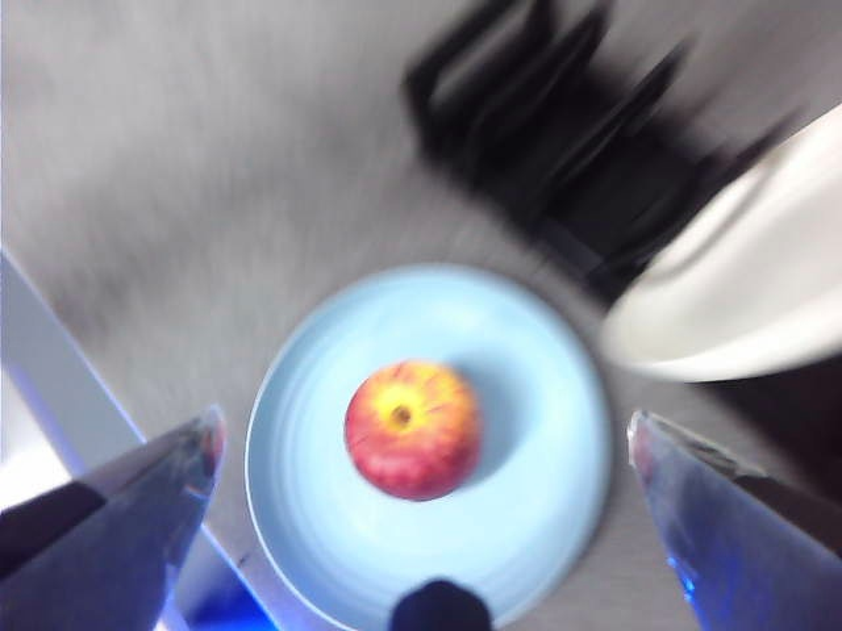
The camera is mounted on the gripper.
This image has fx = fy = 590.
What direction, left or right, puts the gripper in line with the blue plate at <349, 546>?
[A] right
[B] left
B
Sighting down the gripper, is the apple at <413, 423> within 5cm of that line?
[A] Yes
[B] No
B
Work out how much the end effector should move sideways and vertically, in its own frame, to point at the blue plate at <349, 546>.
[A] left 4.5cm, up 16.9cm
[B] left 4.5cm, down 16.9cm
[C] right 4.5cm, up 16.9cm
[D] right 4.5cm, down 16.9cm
B
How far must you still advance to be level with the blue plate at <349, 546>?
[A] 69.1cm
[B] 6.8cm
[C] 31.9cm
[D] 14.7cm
D
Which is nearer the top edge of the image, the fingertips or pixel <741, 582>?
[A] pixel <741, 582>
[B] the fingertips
B
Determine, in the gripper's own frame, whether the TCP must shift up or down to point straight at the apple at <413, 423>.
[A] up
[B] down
B
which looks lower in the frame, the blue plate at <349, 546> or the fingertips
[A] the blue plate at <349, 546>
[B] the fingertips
A
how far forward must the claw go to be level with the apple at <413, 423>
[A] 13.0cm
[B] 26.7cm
A
